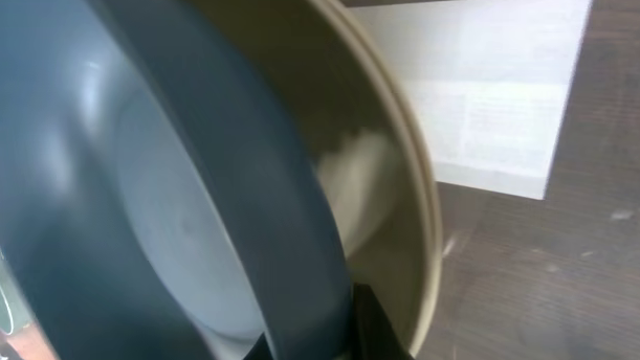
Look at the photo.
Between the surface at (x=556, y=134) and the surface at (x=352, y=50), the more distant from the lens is the surface at (x=352, y=50).
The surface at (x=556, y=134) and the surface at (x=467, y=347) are 4 inches apart.
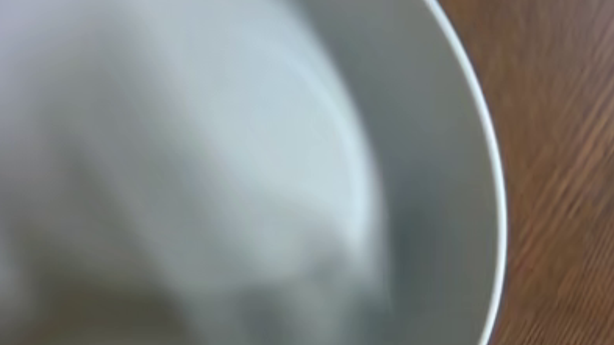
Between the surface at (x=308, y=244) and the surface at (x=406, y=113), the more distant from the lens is the surface at (x=308, y=244).
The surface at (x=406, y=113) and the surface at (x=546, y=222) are 2 inches apart.
